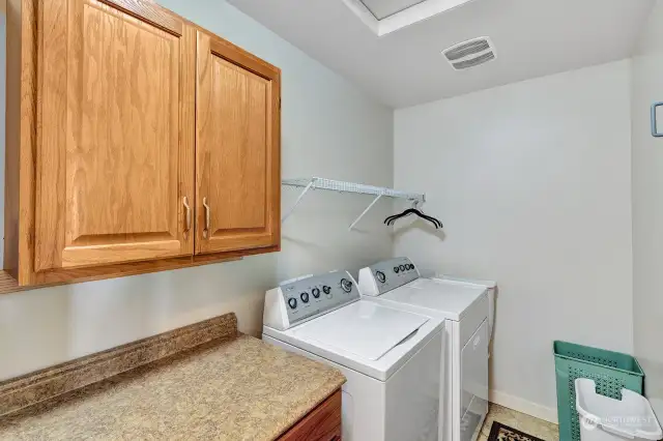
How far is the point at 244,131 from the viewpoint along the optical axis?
115 cm

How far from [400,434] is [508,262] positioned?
1647mm

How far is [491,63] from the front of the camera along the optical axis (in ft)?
6.67

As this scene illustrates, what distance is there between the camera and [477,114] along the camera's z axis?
2.47m

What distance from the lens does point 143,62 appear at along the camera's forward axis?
2.89ft

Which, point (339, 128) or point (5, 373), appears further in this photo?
point (339, 128)

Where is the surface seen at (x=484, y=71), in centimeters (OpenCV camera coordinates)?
(107, -104, 215)

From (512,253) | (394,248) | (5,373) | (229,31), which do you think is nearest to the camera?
(5,373)

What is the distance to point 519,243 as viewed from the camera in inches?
90.7

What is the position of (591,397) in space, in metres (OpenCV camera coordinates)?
(1.53, 1.04, 1.81)

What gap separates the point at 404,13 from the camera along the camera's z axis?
5.30 feet

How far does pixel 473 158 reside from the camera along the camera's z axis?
249 cm

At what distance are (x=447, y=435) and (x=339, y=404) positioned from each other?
98cm

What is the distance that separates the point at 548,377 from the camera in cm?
221

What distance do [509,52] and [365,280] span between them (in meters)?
1.68

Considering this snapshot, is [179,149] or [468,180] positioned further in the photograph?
[468,180]

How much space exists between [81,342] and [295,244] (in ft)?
3.52

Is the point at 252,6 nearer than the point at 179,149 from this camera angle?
No

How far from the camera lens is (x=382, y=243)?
276 cm

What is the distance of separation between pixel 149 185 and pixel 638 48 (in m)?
2.60

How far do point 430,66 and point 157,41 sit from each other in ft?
5.70

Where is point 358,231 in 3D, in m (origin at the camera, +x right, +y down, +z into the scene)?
(0.22, 0.09, 2.46)

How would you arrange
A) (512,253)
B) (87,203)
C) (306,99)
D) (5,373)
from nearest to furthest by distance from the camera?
(87,203) → (5,373) → (306,99) → (512,253)
